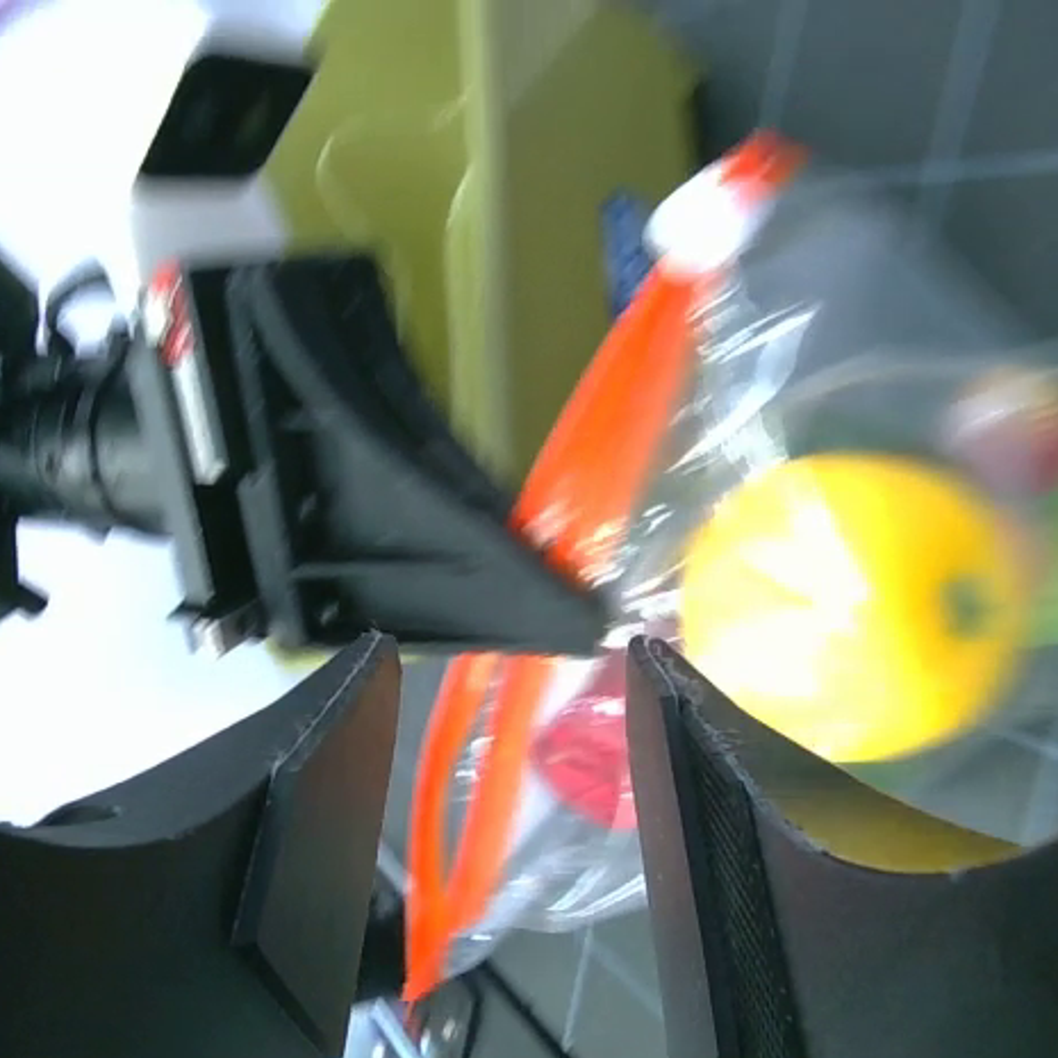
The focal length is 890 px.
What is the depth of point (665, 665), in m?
0.130
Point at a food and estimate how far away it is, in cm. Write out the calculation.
Position in the image: (852, 581)
Edges: (681, 607), (1025, 607)
Size in the image = 1025 − 681 = 344 px
Actual size ≈ 7.6 cm
Distance from the camera = focal length × actual size / size in the image = 890 × 7.6 / 344 = 19.7 cm
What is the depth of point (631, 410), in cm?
18.9
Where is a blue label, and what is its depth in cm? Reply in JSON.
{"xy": [624, 215], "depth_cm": 40.1}
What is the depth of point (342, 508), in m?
0.223
